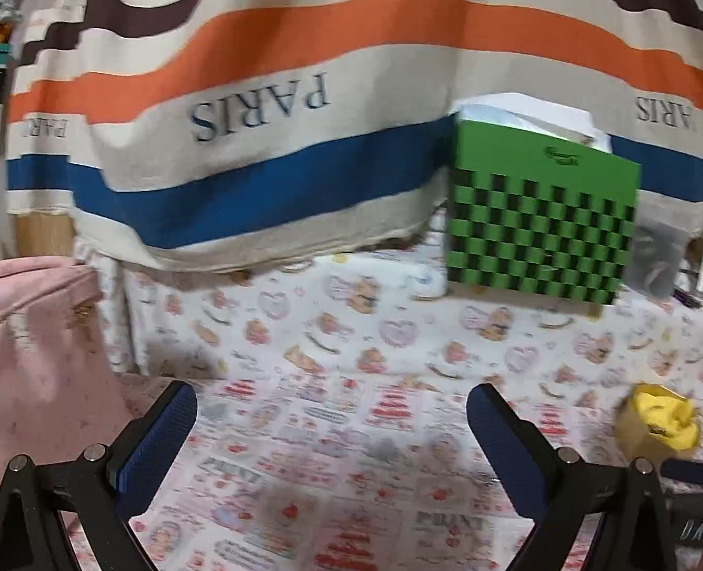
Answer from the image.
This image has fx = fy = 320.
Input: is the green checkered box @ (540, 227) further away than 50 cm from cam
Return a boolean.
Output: false
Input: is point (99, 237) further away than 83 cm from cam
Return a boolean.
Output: false
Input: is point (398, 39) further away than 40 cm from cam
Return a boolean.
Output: false
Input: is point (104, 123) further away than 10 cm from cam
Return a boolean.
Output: true
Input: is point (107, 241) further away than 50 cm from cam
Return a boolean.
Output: false
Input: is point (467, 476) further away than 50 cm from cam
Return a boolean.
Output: false
